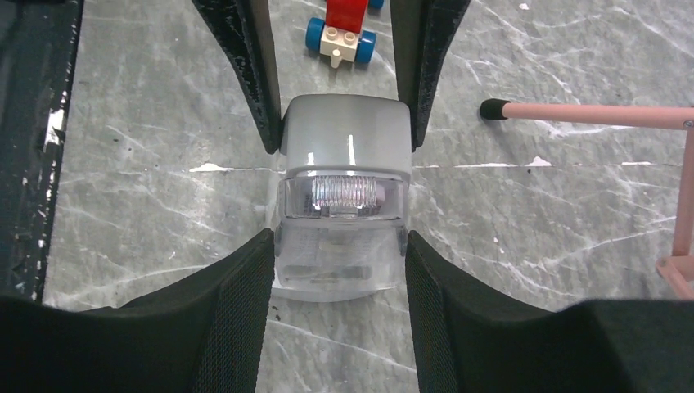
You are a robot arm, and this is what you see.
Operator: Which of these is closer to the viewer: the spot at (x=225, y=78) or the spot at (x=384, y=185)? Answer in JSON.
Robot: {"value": "spot at (x=384, y=185)"}
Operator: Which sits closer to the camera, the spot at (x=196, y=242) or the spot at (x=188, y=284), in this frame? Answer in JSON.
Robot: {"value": "spot at (x=188, y=284)"}
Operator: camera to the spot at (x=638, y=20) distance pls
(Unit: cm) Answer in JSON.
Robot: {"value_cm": 39.5}
